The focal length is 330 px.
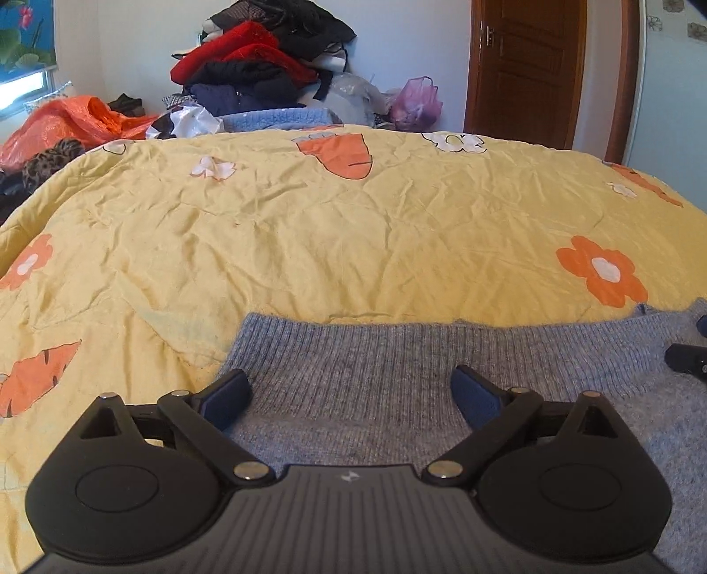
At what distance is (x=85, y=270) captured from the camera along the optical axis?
213 mm

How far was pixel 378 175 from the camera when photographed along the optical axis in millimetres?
332

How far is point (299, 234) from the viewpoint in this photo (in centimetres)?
24.5

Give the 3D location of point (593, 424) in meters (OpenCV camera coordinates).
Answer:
(0.073, 0.039, 0.073)

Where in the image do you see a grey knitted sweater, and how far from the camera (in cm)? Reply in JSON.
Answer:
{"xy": [353, 353], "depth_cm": 15.4}

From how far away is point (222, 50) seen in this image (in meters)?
1.082

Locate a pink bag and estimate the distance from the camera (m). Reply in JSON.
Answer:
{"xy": [418, 103], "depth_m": 1.585}

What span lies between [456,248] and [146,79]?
257.6 centimetres

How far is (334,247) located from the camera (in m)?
0.234

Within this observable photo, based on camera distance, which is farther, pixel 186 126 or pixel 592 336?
pixel 186 126

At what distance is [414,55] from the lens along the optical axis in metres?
1.645

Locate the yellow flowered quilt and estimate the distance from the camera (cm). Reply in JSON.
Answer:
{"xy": [309, 230], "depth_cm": 25.0}

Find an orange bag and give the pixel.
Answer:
(74, 118)

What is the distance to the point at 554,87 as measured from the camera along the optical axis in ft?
5.322

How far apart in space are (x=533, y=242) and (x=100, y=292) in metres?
0.341

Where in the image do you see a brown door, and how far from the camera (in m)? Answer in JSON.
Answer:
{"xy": [525, 66], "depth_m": 1.558}

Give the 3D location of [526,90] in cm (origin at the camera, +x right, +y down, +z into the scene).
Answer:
(118.9, -136.3, 166.7)

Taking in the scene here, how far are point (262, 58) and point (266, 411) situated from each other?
4.903 ft

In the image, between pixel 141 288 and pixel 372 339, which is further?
pixel 141 288

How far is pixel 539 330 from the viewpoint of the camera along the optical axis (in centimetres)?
16.1

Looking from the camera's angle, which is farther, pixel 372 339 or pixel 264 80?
pixel 264 80

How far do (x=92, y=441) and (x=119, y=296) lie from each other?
0.168 m
